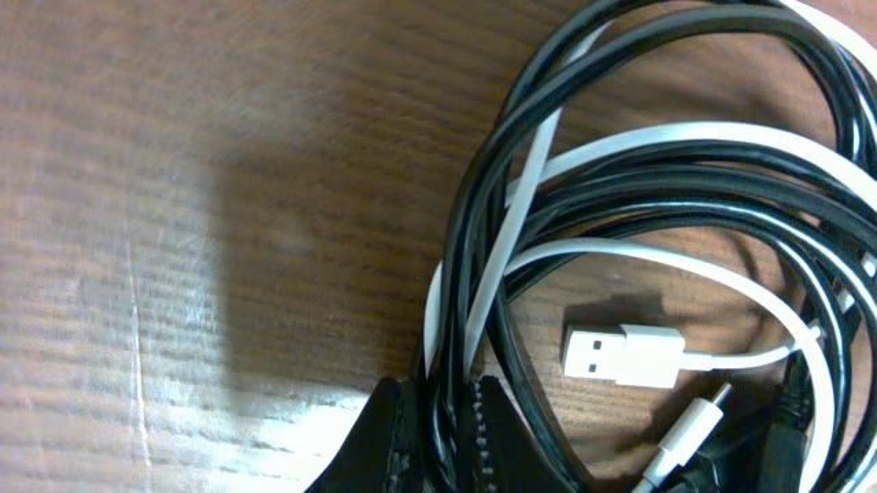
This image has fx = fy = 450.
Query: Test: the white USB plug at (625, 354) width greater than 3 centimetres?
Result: No
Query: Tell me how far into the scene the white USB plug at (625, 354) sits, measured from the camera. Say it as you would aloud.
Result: Eleven centimetres
